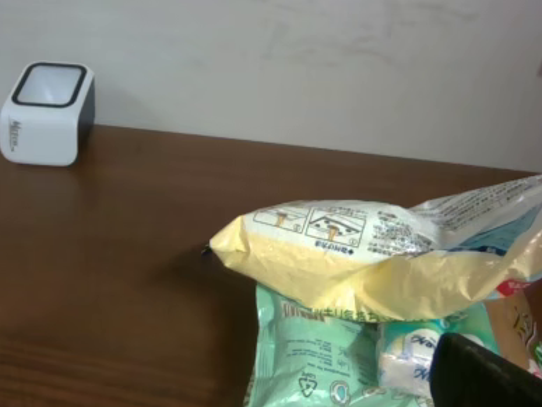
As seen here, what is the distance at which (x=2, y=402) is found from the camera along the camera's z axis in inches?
9.82

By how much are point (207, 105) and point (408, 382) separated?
0.46 m

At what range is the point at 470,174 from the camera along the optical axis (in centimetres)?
62.2

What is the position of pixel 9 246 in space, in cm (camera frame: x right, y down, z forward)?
(-22.5, 3.8, 36.4)

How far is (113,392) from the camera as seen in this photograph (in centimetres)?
26.8

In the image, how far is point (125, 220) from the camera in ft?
1.39

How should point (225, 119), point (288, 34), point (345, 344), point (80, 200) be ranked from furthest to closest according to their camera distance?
point (225, 119) → point (288, 34) → point (80, 200) → point (345, 344)

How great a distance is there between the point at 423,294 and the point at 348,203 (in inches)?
2.83

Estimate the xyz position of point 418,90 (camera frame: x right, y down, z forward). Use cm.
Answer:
(18.4, -14.4, 59.9)

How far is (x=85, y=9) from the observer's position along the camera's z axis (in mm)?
538

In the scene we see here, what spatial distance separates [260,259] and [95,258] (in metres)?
0.17

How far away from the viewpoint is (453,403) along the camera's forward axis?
9.4 cm

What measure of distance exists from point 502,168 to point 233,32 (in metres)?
0.40

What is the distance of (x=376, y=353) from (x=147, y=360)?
0.14 meters

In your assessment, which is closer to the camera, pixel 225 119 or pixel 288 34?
pixel 288 34

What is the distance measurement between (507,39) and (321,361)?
0.49 meters

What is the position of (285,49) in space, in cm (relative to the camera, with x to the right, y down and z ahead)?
(1.7, -19.3, 57.0)

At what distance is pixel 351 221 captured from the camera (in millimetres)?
273

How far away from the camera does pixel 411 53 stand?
57.5 cm

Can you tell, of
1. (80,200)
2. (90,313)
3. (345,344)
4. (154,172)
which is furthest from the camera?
(154,172)

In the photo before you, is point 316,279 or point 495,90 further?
point 495,90

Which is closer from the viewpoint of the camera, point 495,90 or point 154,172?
point 154,172

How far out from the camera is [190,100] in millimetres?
601
